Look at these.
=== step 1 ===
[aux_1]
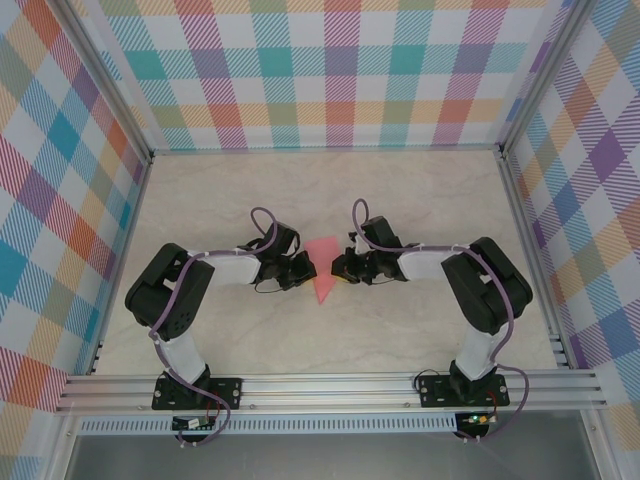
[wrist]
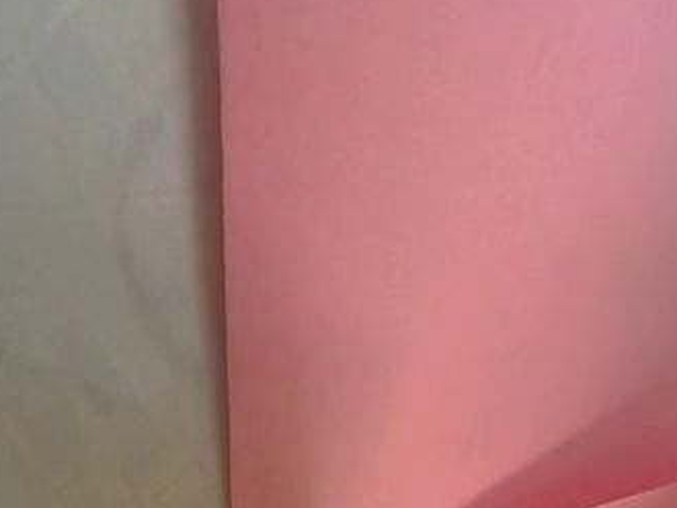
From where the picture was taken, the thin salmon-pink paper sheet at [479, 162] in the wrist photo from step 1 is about 9 centimeters away.
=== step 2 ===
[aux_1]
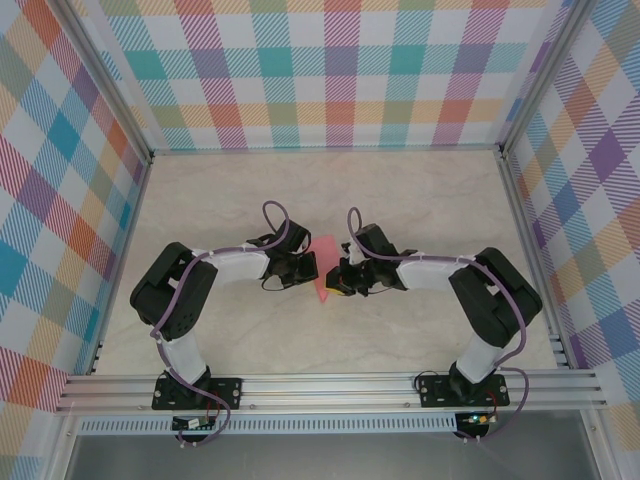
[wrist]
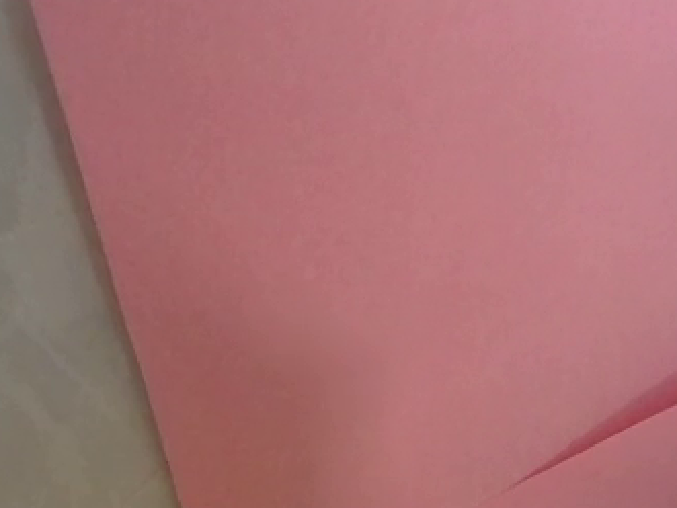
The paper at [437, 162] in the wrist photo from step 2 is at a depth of 9 centimeters.
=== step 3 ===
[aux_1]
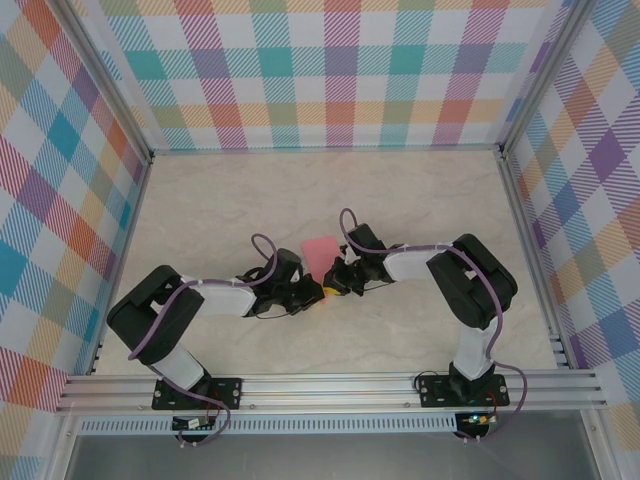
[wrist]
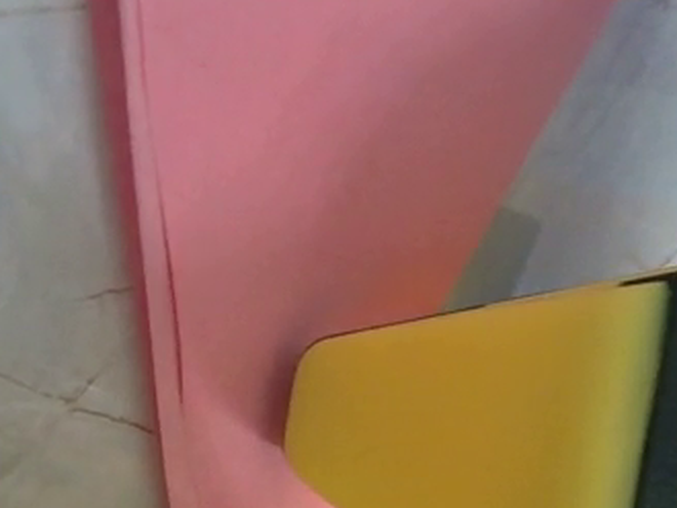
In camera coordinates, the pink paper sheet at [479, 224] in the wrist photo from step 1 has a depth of 9 centimeters.
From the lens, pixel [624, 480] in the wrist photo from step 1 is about 13 centimeters away.
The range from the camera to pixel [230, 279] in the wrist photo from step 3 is 8 centimeters.
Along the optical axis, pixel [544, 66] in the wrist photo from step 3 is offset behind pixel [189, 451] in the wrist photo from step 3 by 4 centimeters.
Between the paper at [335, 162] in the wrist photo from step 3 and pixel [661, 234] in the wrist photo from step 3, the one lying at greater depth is pixel [661, 234] in the wrist photo from step 3.
